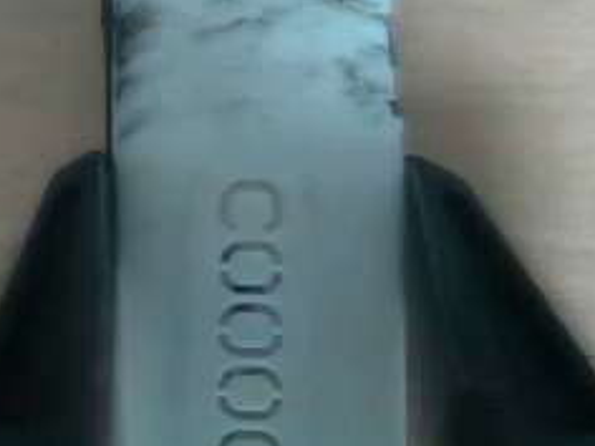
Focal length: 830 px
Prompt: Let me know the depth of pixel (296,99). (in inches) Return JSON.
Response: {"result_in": 5.0}

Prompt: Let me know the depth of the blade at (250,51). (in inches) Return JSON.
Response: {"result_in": 5.0}

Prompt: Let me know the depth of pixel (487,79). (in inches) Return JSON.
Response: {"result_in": 5.7}

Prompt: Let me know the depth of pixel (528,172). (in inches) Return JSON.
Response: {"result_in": 5.7}

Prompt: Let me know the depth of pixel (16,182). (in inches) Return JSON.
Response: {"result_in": 5.2}

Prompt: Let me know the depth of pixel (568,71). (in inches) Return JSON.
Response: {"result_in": 5.8}

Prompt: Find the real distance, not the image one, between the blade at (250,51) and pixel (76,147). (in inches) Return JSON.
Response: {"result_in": 1.3}

